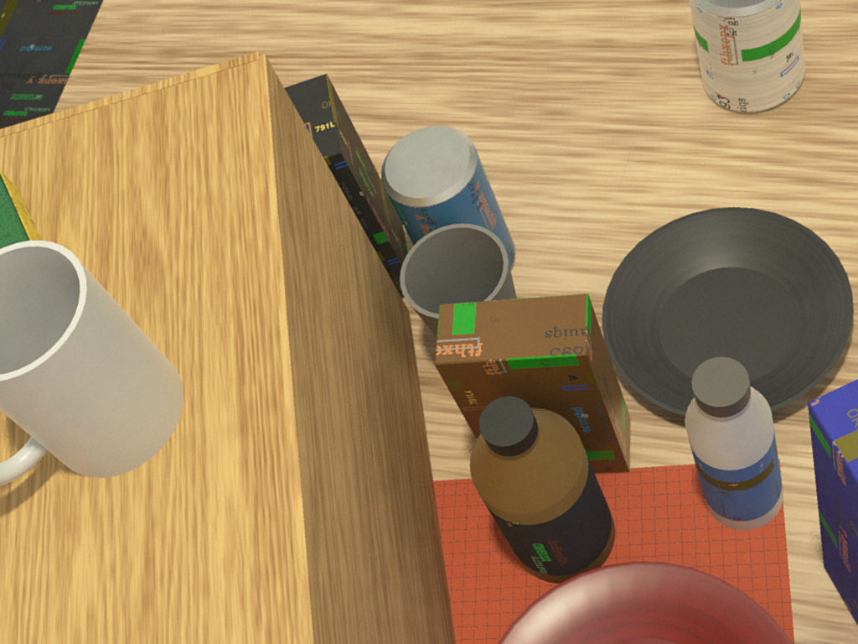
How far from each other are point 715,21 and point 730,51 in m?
0.029

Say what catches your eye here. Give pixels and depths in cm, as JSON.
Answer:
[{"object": "plate", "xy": [727, 305], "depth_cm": 92.7}, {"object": "box", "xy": [537, 367], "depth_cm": 77.4}]

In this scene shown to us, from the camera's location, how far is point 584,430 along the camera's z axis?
839mm

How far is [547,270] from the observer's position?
0.986 m

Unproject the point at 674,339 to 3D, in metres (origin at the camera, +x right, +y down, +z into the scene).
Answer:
(0.165, 0.012, 0.925)

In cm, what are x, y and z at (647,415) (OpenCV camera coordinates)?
(14.4, 6.2, 90.7)

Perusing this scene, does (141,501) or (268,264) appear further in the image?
(268,264)

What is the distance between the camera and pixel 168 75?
1.196 m

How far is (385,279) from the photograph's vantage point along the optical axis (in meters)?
0.939

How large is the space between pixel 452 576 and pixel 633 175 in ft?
1.069

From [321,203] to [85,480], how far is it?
23.4cm

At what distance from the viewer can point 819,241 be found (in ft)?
2.982

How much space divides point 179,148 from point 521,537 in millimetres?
296

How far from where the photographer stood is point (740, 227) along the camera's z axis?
0.939 meters

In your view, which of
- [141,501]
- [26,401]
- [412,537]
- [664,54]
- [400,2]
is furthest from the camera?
[400,2]

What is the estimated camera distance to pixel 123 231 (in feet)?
2.385

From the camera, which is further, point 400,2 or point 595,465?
point 400,2

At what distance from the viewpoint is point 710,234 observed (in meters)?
0.945
